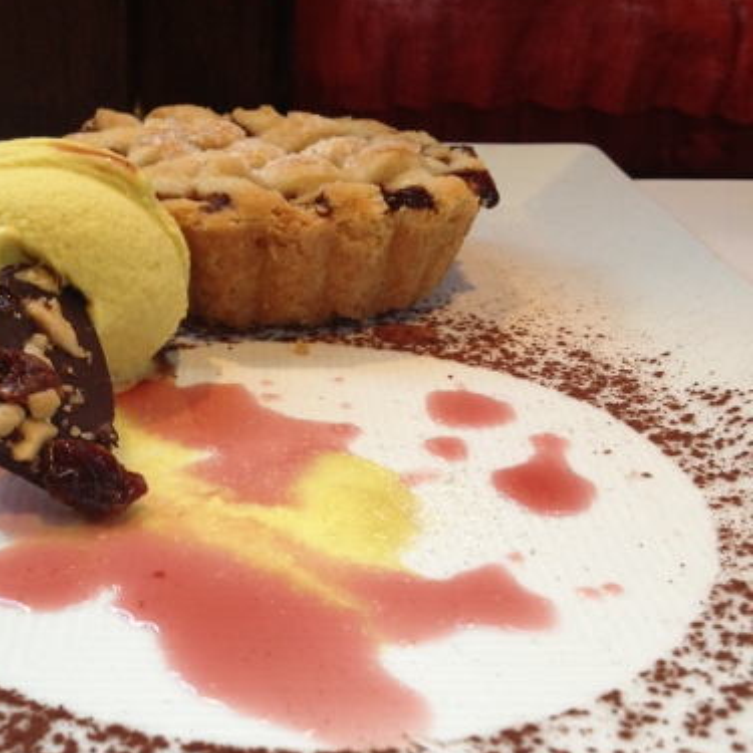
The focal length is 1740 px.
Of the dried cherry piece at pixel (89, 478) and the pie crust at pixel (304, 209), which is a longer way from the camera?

The pie crust

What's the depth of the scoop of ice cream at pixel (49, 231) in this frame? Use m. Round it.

About 0.35 meters

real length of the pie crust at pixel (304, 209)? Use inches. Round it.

About 4 inches

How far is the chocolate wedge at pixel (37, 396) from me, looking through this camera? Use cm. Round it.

About 33 centimeters

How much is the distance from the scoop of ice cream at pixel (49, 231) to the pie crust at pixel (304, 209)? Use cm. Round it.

About 7 centimeters

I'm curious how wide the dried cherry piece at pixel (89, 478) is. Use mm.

About 13 millimeters

